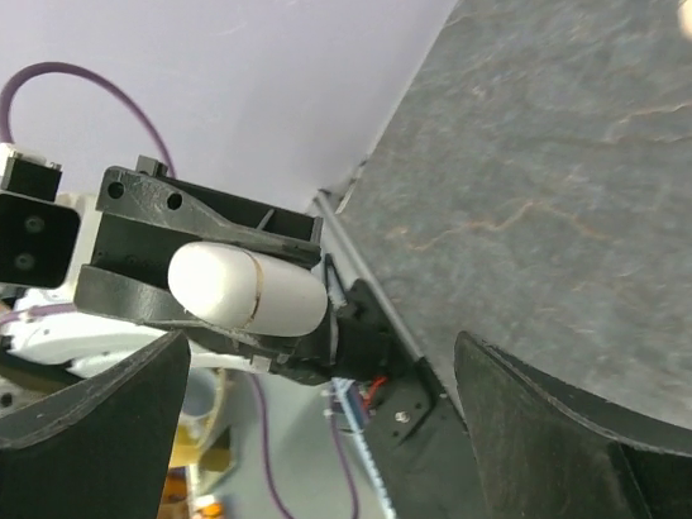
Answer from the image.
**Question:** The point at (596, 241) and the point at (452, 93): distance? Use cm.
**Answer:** 26.1 centimetres

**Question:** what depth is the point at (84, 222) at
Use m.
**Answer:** 0.243 metres

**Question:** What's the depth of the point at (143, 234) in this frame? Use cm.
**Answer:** 22.8 centimetres

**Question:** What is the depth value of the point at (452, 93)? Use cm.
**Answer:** 55.2 centimetres

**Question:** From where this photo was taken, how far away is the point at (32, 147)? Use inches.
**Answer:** 23.6 inches

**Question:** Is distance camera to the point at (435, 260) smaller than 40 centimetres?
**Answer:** Nope

